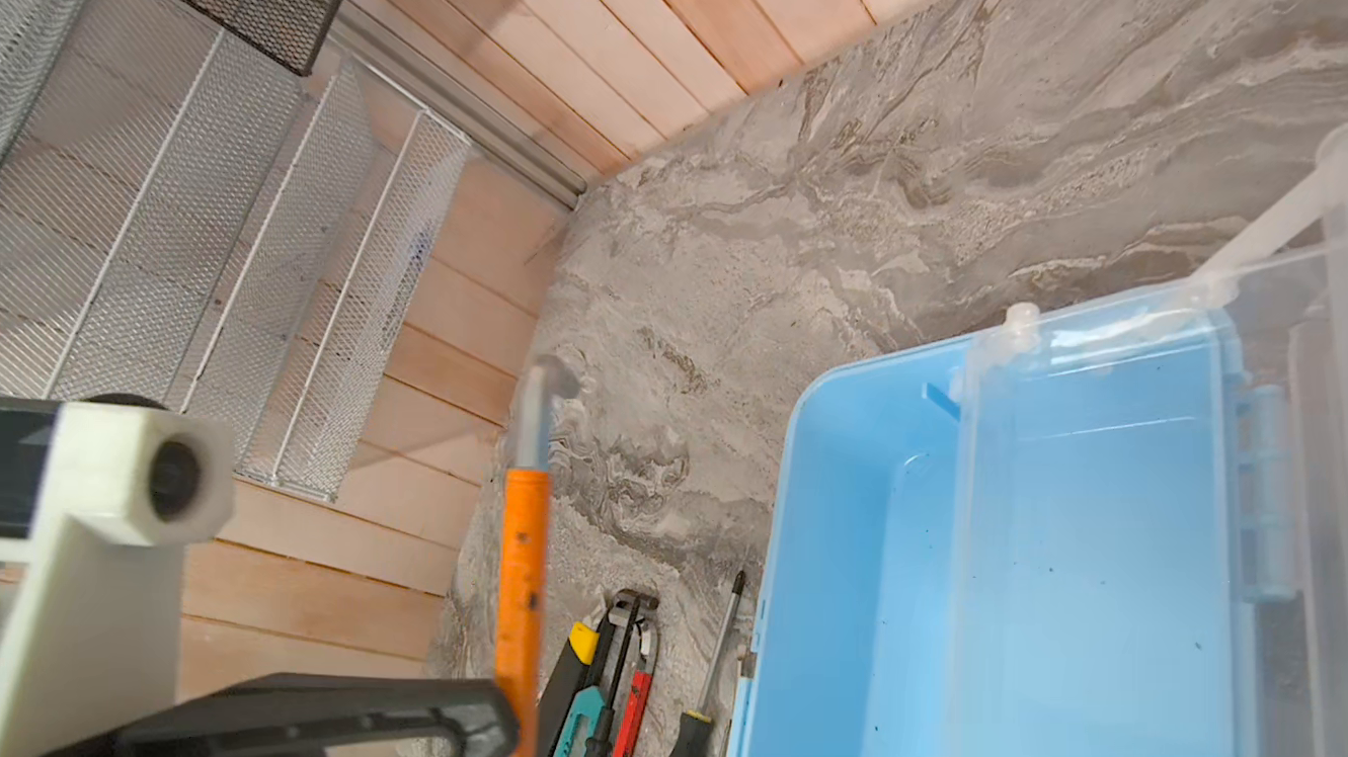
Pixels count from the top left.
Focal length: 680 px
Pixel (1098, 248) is 0 mm above the tabletop.
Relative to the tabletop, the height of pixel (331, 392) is 157 mm.
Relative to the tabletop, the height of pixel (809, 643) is 52 mm.
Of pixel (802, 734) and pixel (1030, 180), pixel (802, 734) is higher.
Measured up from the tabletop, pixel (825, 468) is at 58 mm.
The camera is 263 mm above the tabletop.
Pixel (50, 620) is 262 mm above the tabletop.
